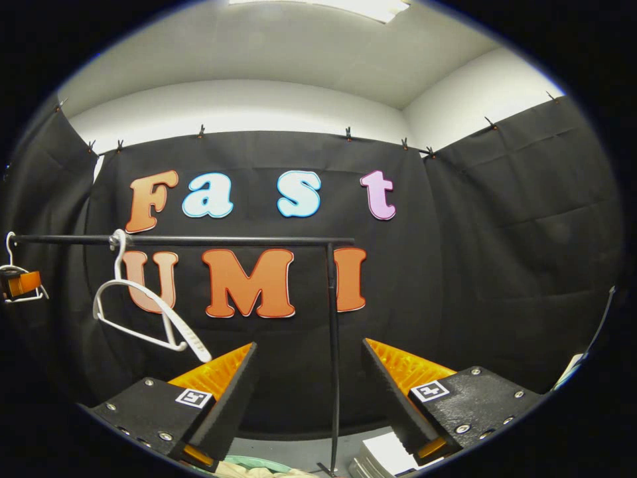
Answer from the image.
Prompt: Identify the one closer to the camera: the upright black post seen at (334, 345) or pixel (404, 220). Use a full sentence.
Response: Comparing how far the upright black post seen at (334, 345) and pixel (404, 220) are from the camera, the nearer is the upright black post seen at (334, 345).

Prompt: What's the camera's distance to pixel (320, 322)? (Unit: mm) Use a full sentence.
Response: Looking through the camera, pixel (320, 322) is about 881 millimeters away.

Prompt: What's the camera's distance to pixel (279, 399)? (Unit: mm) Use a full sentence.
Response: From the viewpoint of this photo, pixel (279, 399) is 764 millimeters away.

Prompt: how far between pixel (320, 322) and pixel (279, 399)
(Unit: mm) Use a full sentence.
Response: The direct distance between pixel (320, 322) and pixel (279, 399) works out to 544 millimeters.

